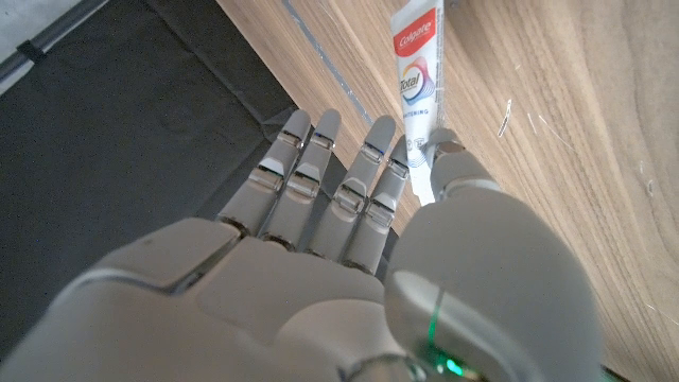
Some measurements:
Find the real distance, not the image one, between the spot at pixel x=318, y=16 and the spot at pixel x=210, y=163. Answer: Estimated: 15.7 in.
What depth would a depth sensor at the camera report for the spot at pixel x=210, y=163? Answer: About 21.4 in from the camera.
Measure the straight-line distance from the spot at pixel x=370, y=91 to the spot at pixel x=616, y=278. Answer: Straight line: 12.3 in.
Need to know the nearer one: the spot at pixel x=318, y=16 or the spot at pixel x=577, y=97. Answer: The spot at pixel x=577, y=97 is nearer.
how far away is the spot at pixel x=551, y=86 from the spot at pixel x=612, y=252 Answer: It comes to 6.1 in.
Let me know whether the spot at pixel x=616, y=278 is farther from the camera than 3 in. Write 1 for yes and 0 for no. Answer: 1
Which object, the spot at pixel x=551, y=86 or the spot at pixel x=370, y=91, has more distance to the camera? Answer: The spot at pixel x=370, y=91.
